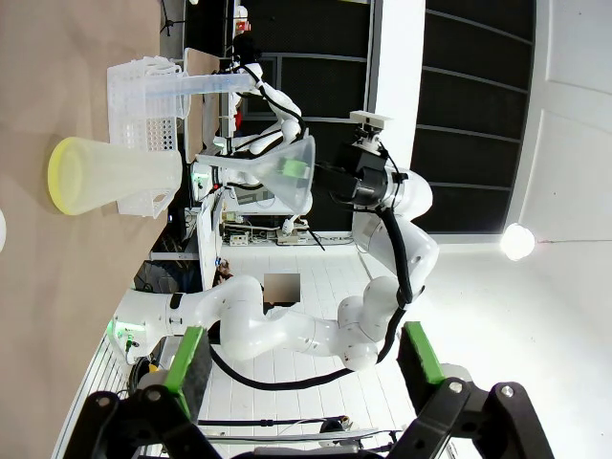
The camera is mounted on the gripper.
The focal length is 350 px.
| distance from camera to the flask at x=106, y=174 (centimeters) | 41 |
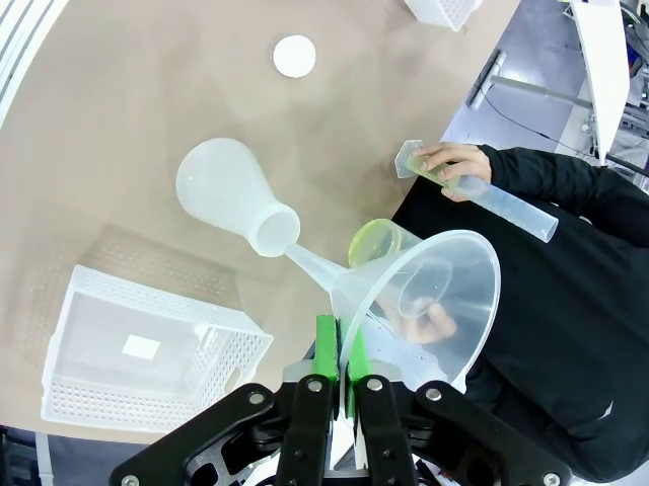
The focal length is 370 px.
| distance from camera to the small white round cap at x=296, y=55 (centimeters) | 40 |
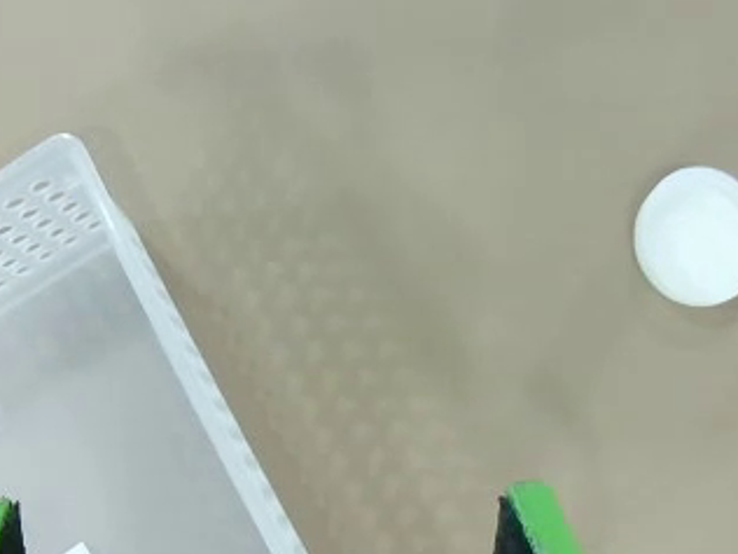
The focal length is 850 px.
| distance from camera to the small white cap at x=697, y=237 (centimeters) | 32 |
